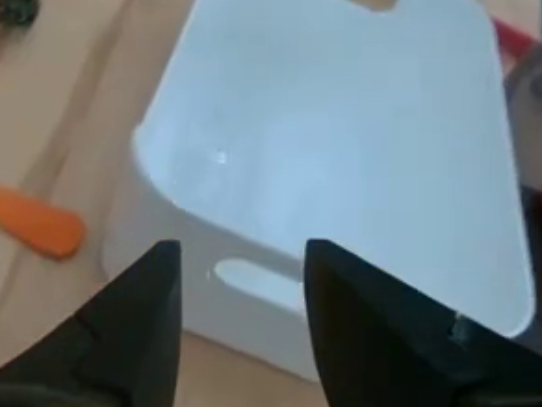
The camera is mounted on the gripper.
Find the depth of the surface at (77, 244). Answer in metres. Format: JSON -> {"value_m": 0.229}
What's the depth of the surface at (411, 374) in this frame in metres? Format: JSON -> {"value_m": 0.071}
how far is it the surface at (492, 266) to the surface at (463, 121)
Answer in metres. Format: JSON -> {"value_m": 0.083}
Please tell me whether the surface at (262, 114) or the surface at (492, 266) is farther from the camera. Format: JSON -> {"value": "surface at (262, 114)"}
What's the distance from my viewpoint to the surface at (463, 121) in metres? Format: JSON -> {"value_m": 0.282}
quick check: the surface at (535, 101) or the surface at (435, 223) closer to cam? Format: JSON -> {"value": "surface at (435, 223)"}
In three-dimensional space, how far apart are the surface at (535, 101) and the surface at (435, 223) in metres? Format: JSON -> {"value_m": 0.119}
